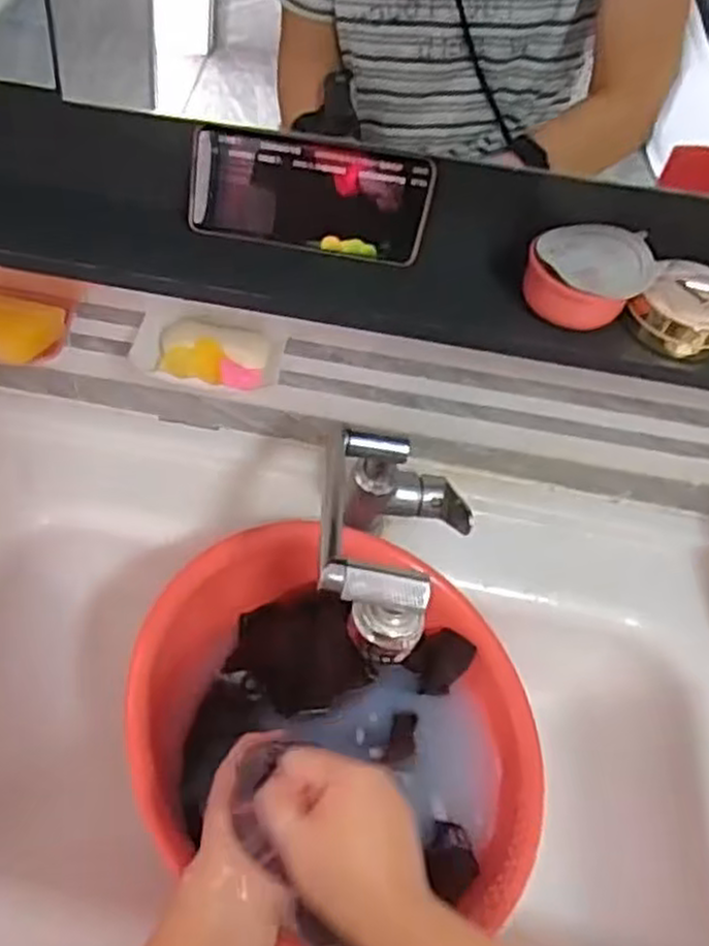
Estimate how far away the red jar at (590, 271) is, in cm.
53.9
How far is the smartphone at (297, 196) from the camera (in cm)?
55.2
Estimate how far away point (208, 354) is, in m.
0.668
